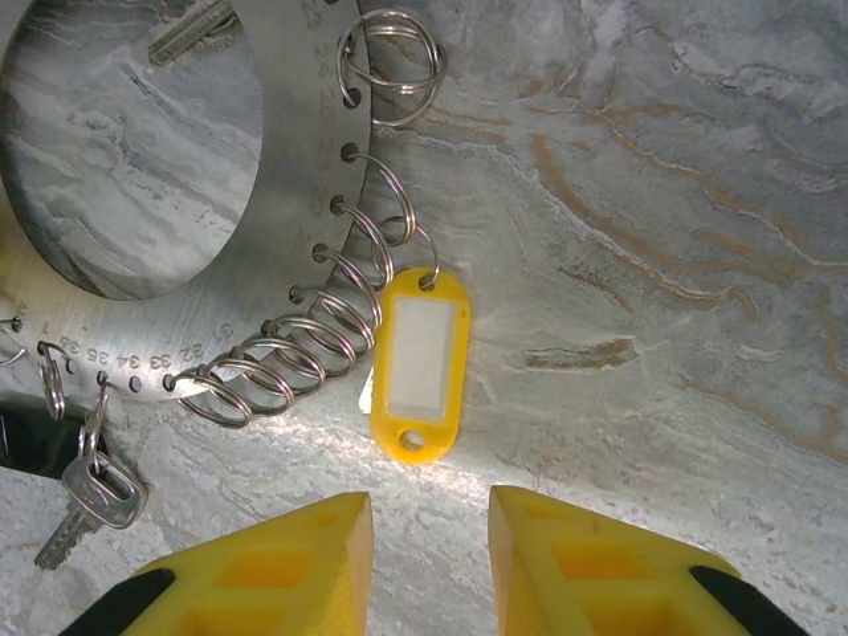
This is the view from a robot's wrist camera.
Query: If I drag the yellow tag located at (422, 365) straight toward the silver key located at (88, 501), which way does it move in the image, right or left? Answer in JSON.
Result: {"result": "left"}
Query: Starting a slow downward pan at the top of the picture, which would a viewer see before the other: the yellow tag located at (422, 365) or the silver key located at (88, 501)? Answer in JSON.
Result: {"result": "the yellow tag"}
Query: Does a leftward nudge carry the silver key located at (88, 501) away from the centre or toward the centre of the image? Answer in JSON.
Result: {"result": "away from the centre"}
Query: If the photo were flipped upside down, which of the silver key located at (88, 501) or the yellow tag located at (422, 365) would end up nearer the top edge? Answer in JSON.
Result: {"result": "the silver key"}
